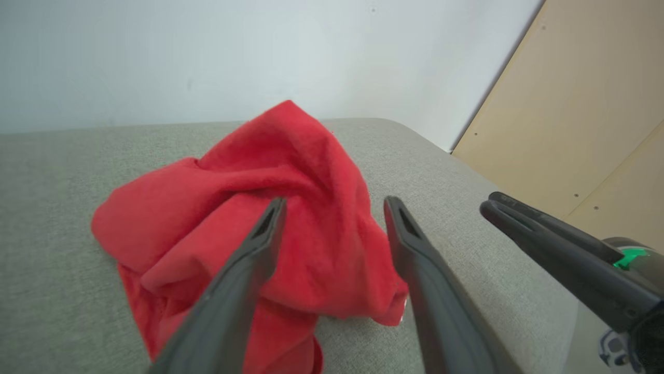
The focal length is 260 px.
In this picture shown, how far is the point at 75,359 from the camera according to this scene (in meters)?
0.113

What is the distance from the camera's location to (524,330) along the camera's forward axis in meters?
0.229

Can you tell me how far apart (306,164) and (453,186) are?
0.372 meters

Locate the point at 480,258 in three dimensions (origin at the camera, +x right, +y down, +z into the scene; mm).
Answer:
(174, 92, 293)

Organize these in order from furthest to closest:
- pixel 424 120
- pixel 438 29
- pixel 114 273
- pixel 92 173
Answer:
pixel 424 120 → pixel 438 29 → pixel 92 173 → pixel 114 273

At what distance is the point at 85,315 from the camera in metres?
0.128

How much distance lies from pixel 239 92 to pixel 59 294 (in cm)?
44.0

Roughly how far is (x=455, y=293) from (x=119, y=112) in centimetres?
50.7

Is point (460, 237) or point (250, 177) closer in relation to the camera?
point (250, 177)

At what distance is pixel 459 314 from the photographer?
5.8cm

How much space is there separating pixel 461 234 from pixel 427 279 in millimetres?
289

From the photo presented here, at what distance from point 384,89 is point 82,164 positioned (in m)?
0.725

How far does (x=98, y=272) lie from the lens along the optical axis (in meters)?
0.146

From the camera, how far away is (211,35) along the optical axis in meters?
0.414

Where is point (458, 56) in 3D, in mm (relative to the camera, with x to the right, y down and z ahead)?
(469, -452, 921)

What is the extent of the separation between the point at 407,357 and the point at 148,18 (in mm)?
503

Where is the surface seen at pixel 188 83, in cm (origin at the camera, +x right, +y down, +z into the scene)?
(-24.4, -16.6, 43.4)

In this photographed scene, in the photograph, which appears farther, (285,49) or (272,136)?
(285,49)

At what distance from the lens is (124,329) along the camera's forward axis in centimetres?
13.0

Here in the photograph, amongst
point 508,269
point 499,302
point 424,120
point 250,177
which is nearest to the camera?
point 250,177

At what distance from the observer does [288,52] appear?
0.520 metres

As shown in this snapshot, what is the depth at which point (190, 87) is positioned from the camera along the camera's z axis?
0.439 metres

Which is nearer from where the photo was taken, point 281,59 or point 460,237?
point 460,237
